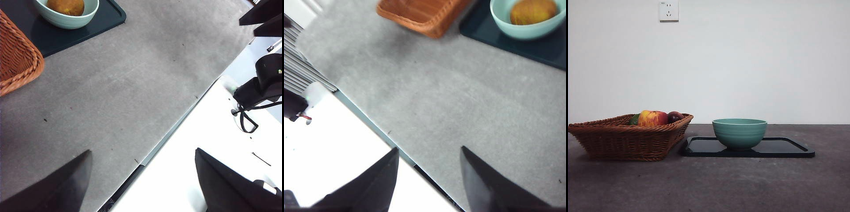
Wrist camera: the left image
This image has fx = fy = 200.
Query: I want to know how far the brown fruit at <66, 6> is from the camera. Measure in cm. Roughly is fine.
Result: 37
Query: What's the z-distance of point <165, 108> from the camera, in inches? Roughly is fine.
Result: 16
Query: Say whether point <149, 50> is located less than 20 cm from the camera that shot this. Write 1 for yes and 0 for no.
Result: 0
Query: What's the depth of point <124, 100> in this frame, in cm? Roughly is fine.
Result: 38
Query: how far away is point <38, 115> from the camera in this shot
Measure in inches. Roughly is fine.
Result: 12
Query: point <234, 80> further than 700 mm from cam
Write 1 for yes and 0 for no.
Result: 0
